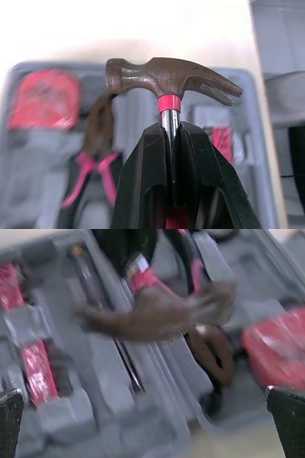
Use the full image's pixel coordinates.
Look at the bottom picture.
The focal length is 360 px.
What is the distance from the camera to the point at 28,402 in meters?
0.229

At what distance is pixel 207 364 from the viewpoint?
24.7cm

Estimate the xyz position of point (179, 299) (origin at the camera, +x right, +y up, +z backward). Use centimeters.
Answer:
(1.2, 2.0, -16.6)

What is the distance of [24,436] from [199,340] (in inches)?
5.35

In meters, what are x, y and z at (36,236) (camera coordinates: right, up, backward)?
(-0.104, 0.095, -0.313)

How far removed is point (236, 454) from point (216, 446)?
0.013 metres

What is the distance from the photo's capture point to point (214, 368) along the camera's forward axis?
24.6 cm

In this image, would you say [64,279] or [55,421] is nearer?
[55,421]

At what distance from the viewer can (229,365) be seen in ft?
0.813

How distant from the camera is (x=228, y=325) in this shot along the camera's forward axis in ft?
0.872

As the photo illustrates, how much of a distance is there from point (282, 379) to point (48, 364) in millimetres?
157

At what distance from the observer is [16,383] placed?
0.233 m

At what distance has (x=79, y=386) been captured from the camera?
240 mm

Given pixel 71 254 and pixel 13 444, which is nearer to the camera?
pixel 13 444

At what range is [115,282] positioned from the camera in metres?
0.270

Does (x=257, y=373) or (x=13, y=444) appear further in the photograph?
(x=257, y=373)

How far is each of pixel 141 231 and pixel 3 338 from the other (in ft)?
0.478

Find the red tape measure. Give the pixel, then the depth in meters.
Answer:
[292, 347], 0.250 meters
